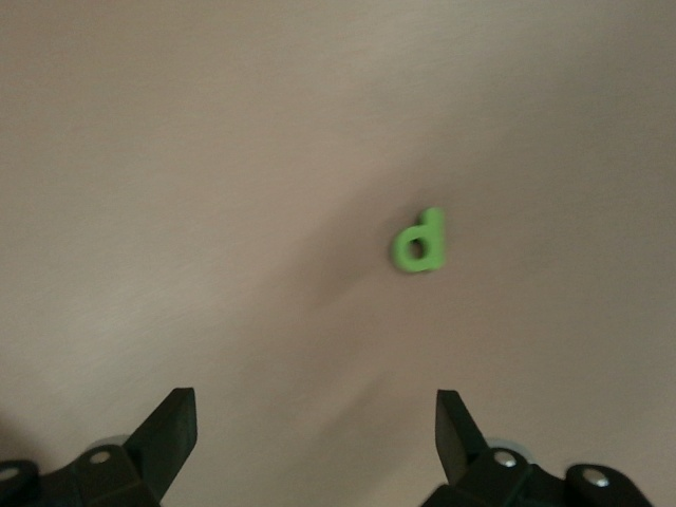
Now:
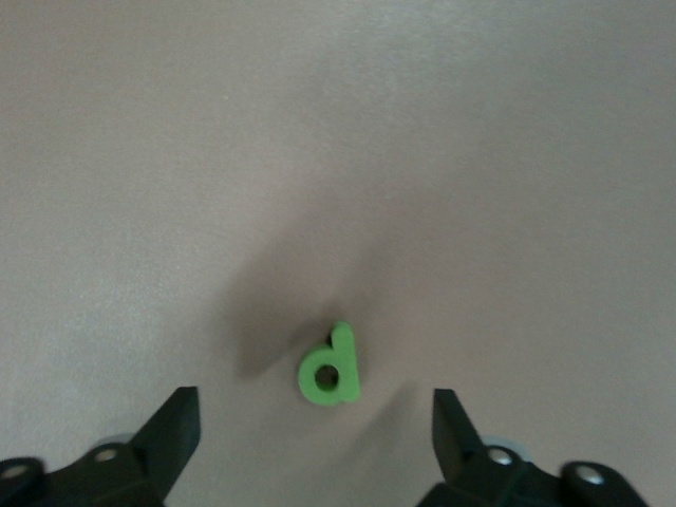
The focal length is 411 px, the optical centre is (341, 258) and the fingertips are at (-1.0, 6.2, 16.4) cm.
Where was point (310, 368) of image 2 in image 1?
[406, 239]
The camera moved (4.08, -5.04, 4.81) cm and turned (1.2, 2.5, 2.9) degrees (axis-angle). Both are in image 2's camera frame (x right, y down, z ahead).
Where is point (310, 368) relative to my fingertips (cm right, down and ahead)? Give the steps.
In image 1: (406, 239)
Lens distortion: small
Corrected for the turn = (406, 239) rotated by (-1.2, -2.5, -2.9) degrees = (387, 245)
Shift in y = 245 - 368 = -123 px
Pixels from centre = 245 - 258 = -13 px
Depth = (focal length * move down - pixels from centre * move ahead) / shift = (411 * (-5.04) - (-13) * 4.81) / (-123) = (-2071.44 - (-62.53)) / (-123) = -2008.91 / (-123) = 16.3 cm
Right of the camera = (x - centre x) * depth / focal length = (310 - 341) * 16.3 / 411 = -1.2 cm
Down from the camera = (y - centre y) * depth / focal length = (368 - 258) * 16.3 / 411 = 4.4 cm
From the fingertips = (right, down, depth) - fingertips = (-1.2, 4.4, 16.3) - (-1.0, 6.2, 16.4) = (-0.2, -1.8, -0.1) cm
If I closed now, would that point be between the fingertips? no
